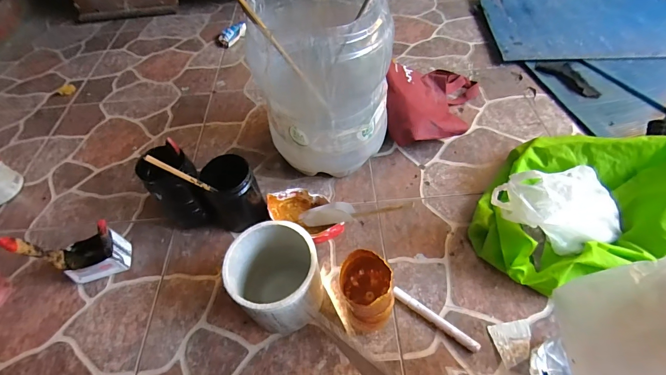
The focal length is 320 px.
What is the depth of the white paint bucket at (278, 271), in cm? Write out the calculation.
Opposite edges: (273, 220), (273, 332)
True span ≈ 17.0 cm
Span in pixels = 332 - 220 = 112 px
Depth = focal length · true span / span in pixels = 320 · 17.0 / 112 = 48.6 cm
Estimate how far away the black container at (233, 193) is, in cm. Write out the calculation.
Opposite edges: (214, 157), (248, 228)
True span ≈ 14.1 cm
Span in pixels = √((248 - 214)² + (228 - 157)²) = 79 px
Depth = focal length · true span / span in pixels = 320 · 14.1 / 79 = 57.1 cm
